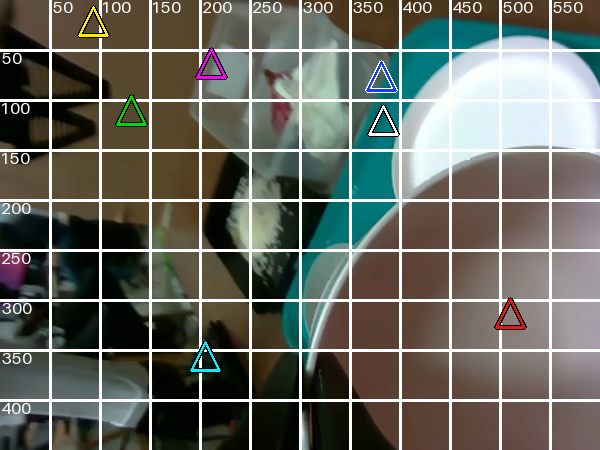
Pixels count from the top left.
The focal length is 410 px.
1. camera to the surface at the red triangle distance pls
143 millimeters
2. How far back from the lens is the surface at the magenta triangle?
675 millimeters
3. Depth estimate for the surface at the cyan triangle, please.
673 millimeters
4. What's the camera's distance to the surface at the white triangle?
462 millimeters
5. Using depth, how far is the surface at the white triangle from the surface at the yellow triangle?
651 millimeters
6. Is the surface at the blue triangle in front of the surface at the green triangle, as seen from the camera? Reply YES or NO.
YES
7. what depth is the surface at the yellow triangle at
784 millimeters
